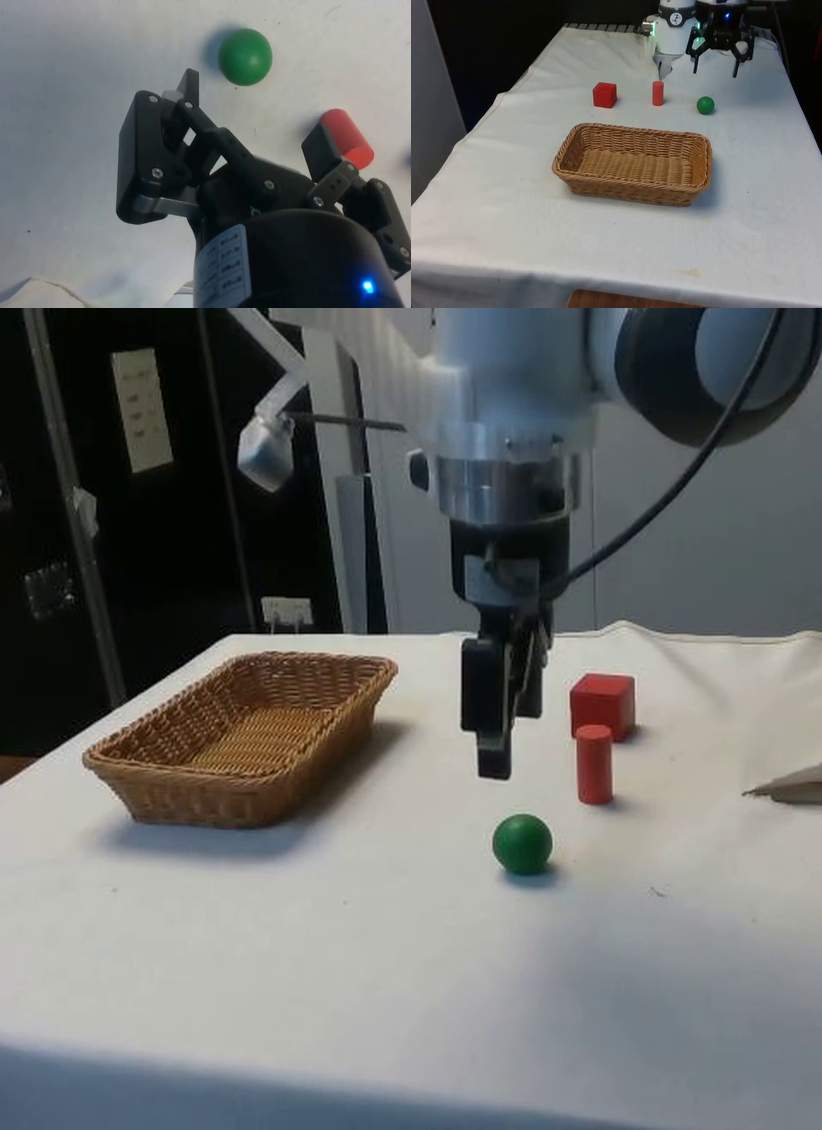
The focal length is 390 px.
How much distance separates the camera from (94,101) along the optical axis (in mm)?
353

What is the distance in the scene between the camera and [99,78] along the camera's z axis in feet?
1.11

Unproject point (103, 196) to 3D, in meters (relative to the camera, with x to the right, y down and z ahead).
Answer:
(-0.112, 0.039, 0.425)

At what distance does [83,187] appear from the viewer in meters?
0.41

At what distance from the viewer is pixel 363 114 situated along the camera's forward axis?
391 millimetres

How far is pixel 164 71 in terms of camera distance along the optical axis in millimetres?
341

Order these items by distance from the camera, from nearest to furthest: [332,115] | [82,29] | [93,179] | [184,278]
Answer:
1. [82,29]
2. [332,115]
3. [93,179]
4. [184,278]

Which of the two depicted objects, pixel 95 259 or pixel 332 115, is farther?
pixel 95 259

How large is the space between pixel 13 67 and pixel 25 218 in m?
0.18

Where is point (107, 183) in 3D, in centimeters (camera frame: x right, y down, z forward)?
(-10.6, 2.4, 41.4)

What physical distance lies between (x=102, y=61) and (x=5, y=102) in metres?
0.10

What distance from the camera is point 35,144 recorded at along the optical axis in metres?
0.38

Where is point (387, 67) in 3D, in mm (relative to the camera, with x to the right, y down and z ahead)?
(165, -86, 360)

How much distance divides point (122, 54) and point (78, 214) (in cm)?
19.8

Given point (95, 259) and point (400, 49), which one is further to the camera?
point (95, 259)

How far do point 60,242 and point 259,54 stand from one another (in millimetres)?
322

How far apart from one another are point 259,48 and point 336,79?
4.14 inches

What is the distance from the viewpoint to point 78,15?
1.001ft

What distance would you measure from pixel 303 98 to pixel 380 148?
11.6 cm

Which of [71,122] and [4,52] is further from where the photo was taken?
[71,122]

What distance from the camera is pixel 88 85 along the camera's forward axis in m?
0.34

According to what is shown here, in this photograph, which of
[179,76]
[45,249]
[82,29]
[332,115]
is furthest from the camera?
[45,249]

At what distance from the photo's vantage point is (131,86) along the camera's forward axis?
0.35 metres
